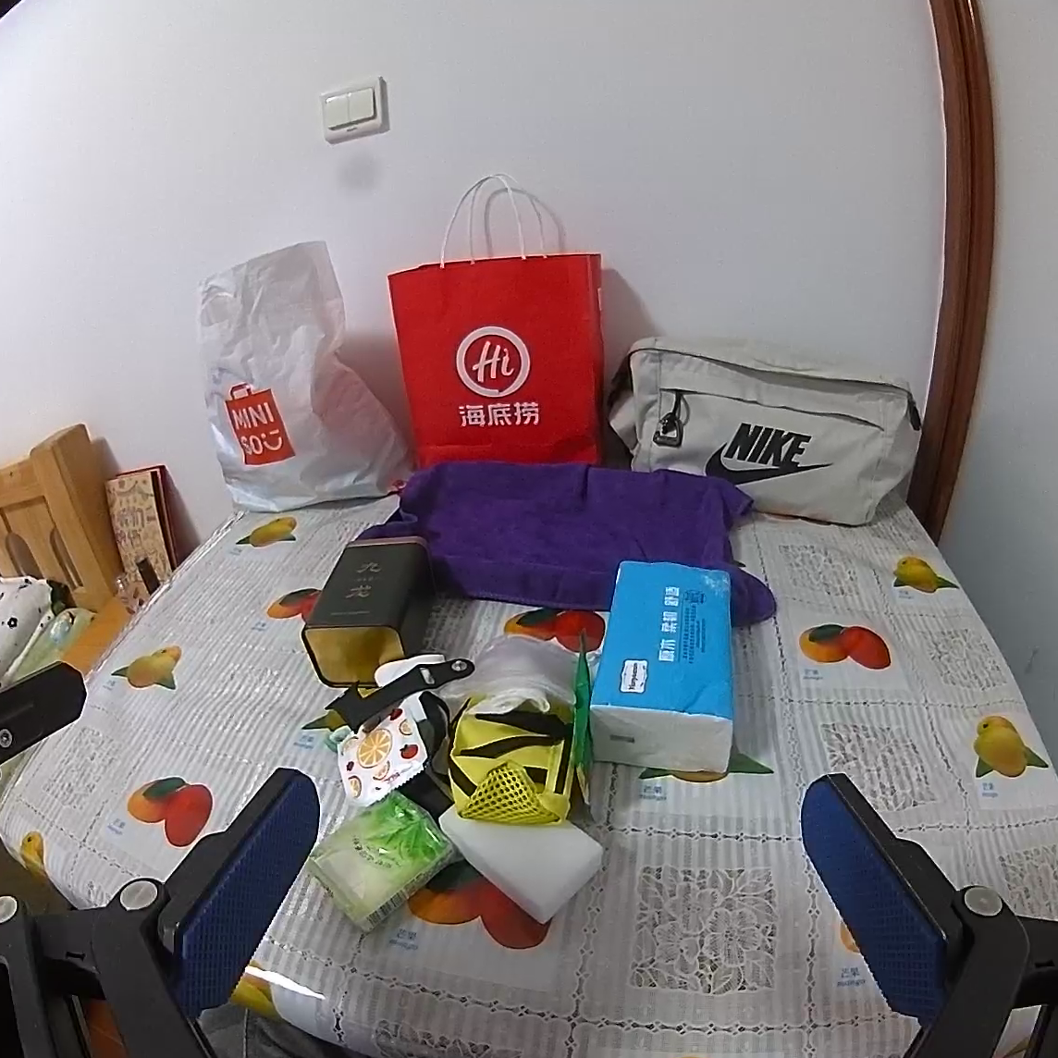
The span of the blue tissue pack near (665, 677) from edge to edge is 8.5 cm.
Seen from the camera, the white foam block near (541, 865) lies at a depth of 27.8 cm.
